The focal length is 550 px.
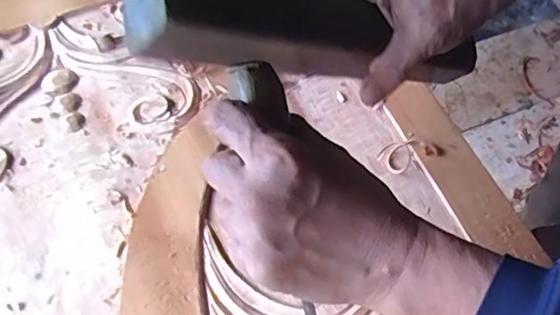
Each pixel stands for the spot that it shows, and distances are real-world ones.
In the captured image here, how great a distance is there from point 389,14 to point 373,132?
0.114 meters

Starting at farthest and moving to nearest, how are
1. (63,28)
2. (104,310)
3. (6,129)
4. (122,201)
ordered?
(63,28)
(6,129)
(122,201)
(104,310)

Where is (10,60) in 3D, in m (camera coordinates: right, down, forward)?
(-0.235, -0.085, 0.571)

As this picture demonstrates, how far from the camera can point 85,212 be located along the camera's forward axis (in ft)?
1.527

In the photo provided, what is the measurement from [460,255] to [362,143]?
0.622 ft

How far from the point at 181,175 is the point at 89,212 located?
0.074m

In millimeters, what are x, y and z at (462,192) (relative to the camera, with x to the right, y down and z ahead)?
(147, 27, 419)

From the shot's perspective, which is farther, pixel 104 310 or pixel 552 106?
pixel 552 106

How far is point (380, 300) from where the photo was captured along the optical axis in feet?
0.986

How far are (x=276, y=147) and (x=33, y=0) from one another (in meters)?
0.413

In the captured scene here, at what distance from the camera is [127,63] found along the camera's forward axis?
550 mm

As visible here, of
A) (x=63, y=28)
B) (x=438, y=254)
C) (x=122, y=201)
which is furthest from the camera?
(x=63, y=28)

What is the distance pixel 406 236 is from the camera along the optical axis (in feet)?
0.967

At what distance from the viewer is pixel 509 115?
5.121 ft

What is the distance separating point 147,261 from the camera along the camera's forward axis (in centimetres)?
42.8

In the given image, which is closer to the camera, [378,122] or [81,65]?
[378,122]

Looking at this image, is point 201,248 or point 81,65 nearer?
point 201,248

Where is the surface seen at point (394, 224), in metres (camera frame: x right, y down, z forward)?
(0.065, 0.037, 0.296)

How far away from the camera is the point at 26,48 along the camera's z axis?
57.8 cm

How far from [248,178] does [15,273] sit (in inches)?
9.45

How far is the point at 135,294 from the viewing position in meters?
0.414

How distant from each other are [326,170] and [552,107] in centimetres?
147.7

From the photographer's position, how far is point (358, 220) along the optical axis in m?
0.293
